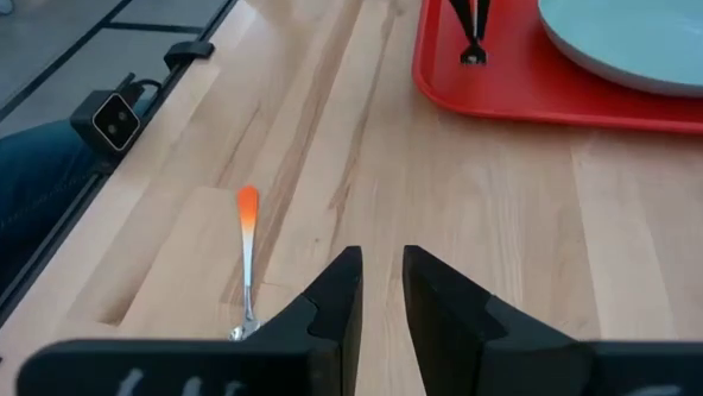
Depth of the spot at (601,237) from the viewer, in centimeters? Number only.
29.0
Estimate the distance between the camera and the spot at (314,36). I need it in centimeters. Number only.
46.9
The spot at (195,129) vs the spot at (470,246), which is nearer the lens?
spot at (470,246)
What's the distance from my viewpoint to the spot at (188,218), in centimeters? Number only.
32.0
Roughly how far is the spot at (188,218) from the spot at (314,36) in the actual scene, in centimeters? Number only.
27.7
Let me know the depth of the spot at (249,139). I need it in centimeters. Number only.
37.0
